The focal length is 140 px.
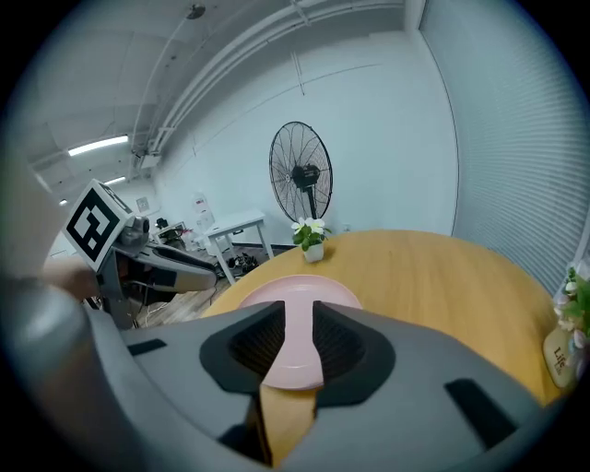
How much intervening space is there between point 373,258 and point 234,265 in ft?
6.132

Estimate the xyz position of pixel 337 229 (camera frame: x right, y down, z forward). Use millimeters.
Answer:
(473, -58, 1641)

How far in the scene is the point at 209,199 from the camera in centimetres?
252.0

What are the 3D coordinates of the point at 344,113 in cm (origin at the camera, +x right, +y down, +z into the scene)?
(45.6, -119.9, 110.0)

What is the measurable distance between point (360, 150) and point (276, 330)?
1.535m

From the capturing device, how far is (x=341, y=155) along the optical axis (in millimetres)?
1290

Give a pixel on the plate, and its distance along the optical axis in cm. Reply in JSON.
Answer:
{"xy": [297, 293], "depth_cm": 33.0}

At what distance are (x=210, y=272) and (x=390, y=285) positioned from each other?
0.373 meters

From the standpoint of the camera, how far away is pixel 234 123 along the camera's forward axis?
165.4 centimetres

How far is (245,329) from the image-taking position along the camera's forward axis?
0.207ft

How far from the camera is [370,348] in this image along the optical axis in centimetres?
4.9

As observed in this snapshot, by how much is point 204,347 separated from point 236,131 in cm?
244.9

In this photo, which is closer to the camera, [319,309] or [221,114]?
[319,309]

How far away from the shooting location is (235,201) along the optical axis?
2233mm

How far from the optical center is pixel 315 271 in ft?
1.371

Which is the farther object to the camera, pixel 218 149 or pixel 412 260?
pixel 218 149

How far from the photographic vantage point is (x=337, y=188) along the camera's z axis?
4.754 feet

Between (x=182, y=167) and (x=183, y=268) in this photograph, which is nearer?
(x=183, y=268)
